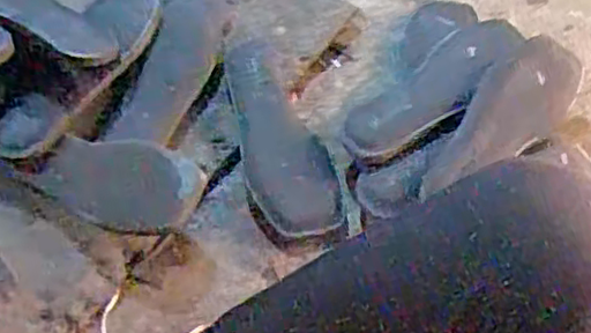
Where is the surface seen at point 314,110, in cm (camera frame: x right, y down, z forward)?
(2.1, -6.1, 83.5)

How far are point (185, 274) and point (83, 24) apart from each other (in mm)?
271

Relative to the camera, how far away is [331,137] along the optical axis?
0.815 m

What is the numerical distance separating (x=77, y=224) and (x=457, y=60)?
1.367 ft

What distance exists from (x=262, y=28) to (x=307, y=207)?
8.87 inches

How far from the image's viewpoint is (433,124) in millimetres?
758

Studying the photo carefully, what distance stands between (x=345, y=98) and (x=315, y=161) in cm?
8.2

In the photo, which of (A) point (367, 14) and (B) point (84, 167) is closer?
(B) point (84, 167)

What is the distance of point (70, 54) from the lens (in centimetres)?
80.0

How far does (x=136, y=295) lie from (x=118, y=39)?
0.254 metres

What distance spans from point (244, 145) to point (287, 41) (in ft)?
0.482

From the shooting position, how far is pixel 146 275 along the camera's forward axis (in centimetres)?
75.4

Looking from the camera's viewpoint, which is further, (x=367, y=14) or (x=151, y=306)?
(x=367, y=14)

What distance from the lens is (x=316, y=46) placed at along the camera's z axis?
875mm

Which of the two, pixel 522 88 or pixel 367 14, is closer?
pixel 522 88

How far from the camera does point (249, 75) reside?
2.804 feet

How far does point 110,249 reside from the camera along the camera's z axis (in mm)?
759

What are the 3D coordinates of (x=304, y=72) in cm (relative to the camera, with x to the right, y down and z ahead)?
(1.0, -10.6, 86.4)

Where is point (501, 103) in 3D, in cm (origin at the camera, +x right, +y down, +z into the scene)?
(22.0, -6.7, 80.2)

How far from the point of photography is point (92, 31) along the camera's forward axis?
792 millimetres

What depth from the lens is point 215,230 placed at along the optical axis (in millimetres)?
777
